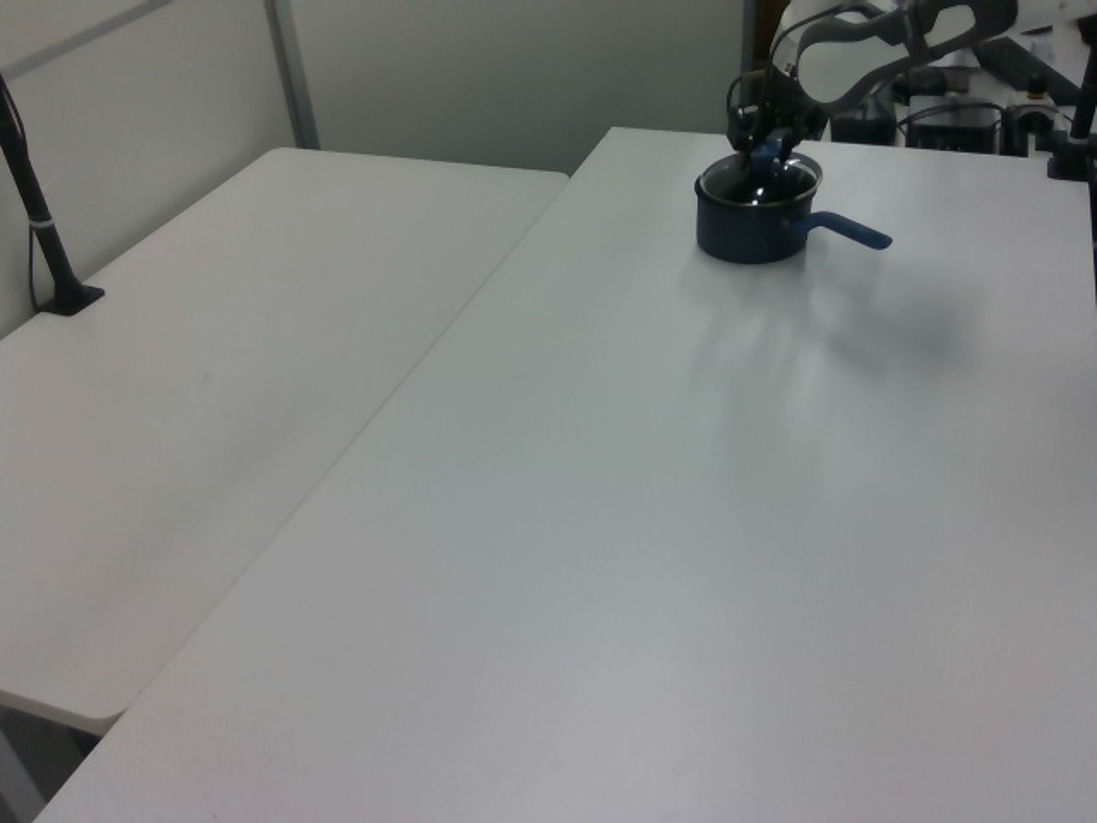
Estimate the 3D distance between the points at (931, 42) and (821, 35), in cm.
12.7
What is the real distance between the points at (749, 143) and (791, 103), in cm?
9.3
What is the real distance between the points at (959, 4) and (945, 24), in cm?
2.3
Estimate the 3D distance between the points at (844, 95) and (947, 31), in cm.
13.4
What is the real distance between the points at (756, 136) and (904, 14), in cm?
35.5
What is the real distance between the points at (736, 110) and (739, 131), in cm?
2.7
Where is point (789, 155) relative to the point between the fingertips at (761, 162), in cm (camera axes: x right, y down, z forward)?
3.6, -0.7, -1.1
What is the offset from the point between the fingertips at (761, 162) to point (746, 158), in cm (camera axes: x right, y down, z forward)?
-2.8, 0.3, -3.4
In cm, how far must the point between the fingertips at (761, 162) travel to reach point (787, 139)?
4.6
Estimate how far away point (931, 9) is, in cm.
103.0
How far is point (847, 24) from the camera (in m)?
1.125
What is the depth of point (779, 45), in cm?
127.8
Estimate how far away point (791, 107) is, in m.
1.332
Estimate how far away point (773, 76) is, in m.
1.324
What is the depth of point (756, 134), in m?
1.397
